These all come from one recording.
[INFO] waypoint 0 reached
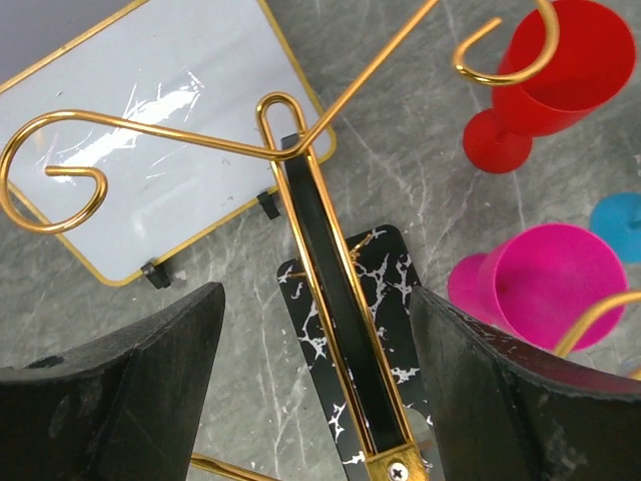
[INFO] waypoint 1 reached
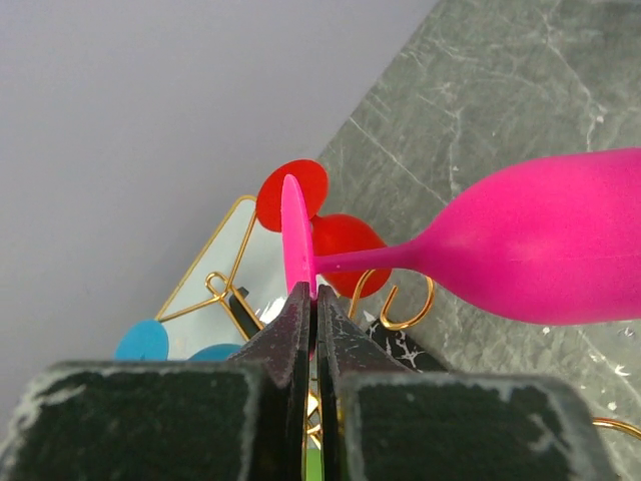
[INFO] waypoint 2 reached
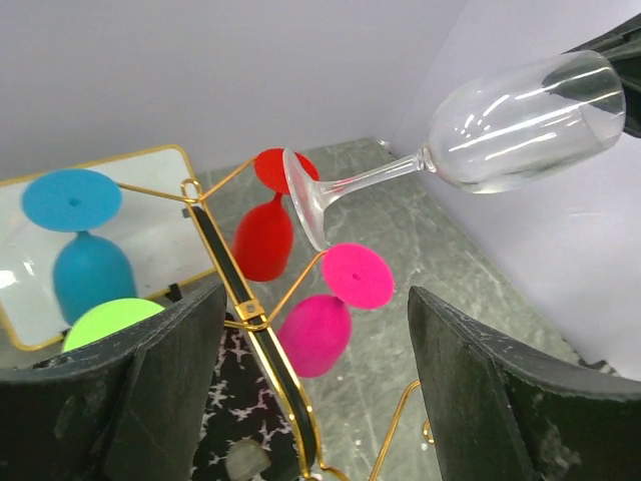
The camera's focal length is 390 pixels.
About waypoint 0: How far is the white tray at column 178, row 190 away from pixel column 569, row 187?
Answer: 16.3 inches
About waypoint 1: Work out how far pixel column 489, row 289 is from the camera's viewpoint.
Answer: 6.5 inches
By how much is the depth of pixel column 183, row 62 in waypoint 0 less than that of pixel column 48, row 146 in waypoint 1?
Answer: 4.0 inches
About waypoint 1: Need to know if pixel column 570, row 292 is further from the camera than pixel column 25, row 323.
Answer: no
